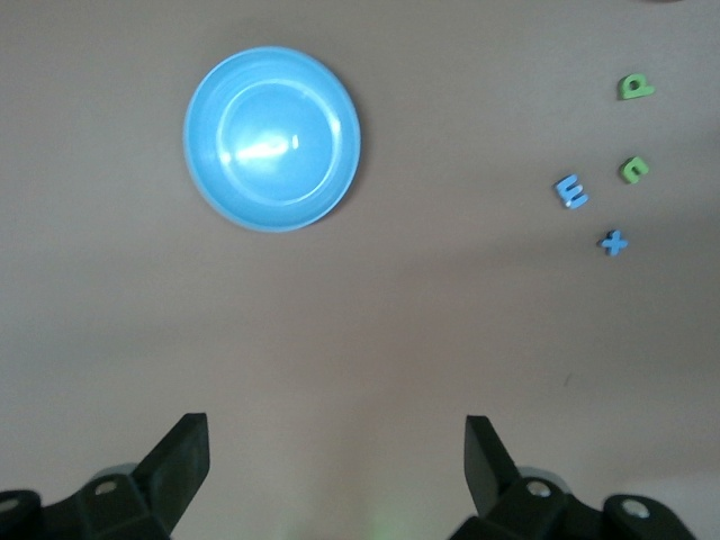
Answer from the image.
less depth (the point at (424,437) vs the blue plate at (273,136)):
the blue plate at (273,136)
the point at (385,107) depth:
49.8 cm
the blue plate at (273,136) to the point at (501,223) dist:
28.9 cm
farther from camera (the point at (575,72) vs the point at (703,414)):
the point at (703,414)
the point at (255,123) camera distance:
50.4 cm
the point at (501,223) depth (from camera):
52.8 cm
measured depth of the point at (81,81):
50.4 cm
